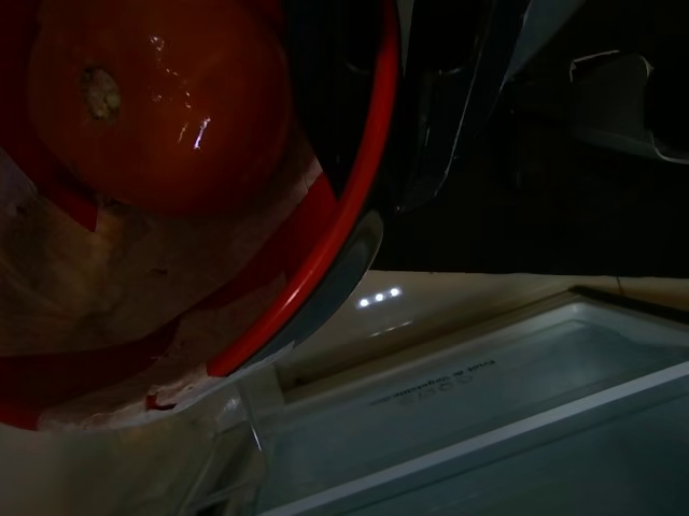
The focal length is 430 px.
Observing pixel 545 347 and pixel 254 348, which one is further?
pixel 545 347

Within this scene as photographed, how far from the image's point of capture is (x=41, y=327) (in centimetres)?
11.6

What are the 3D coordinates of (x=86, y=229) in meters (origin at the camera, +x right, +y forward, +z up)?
(-0.082, 0.136, 0.013)

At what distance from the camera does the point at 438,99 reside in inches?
2.52

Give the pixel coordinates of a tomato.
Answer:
[163,102]

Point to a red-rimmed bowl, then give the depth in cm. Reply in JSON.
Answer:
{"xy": [355, 215], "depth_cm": 6.0}

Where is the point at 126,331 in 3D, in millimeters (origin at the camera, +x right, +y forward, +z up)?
(-63, 125, -18)

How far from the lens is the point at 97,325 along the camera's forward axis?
12.4cm

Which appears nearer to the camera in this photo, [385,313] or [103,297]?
[103,297]

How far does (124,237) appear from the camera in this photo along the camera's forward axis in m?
0.137

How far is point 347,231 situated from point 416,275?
631mm

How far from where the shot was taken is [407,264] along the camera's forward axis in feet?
2.227

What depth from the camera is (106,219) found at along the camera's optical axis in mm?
137

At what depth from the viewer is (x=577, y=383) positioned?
17.33 inches

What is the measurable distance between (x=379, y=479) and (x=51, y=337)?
35.4cm

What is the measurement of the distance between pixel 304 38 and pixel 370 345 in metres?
0.655

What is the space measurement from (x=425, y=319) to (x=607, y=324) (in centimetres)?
25.3

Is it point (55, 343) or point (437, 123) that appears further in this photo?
point (55, 343)

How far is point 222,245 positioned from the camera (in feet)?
0.422
